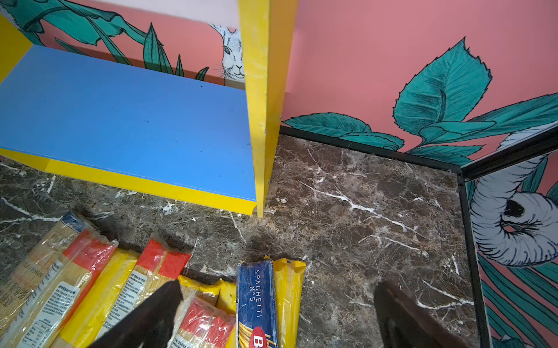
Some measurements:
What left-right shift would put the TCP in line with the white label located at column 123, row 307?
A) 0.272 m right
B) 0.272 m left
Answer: B
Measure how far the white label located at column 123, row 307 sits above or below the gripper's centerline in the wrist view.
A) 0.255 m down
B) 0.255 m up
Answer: A
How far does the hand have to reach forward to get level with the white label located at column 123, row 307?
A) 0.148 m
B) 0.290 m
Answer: A
